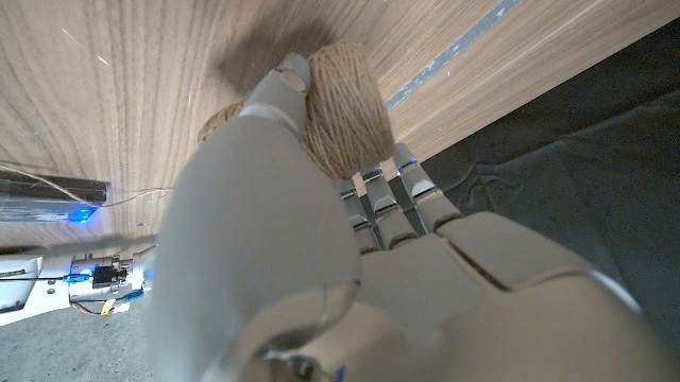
- Is the point at (170, 27) less than 20 centimeters from the camera?
- yes
- What's the range from the camera to the point at (117, 361)? (in cm) A rough figure will do.
- 65 centimeters or so.
- What depth would a depth sensor at the camera report for the point at (545, 47)? (in cm) A rough figure will do.
- I'd say 27 centimeters.
- How far away from the viewer does the point at (86, 89) sit? (in cm) A rough figure will do.
- I'd say 16 centimeters.
- For this image, determine the depth of the point at (72, 211). (in cm) A rough figure will do.
- Roughly 25 centimeters from the viewpoint.
- What distance is there between the point at (170, 27) and the point at (542, 90)? (in cm) A rough figure will do.
- Around 48 centimeters.
- Depth estimate for the point at (542, 90), please. (in cm) A rough figure will do.
- I'd say 37 centimeters.
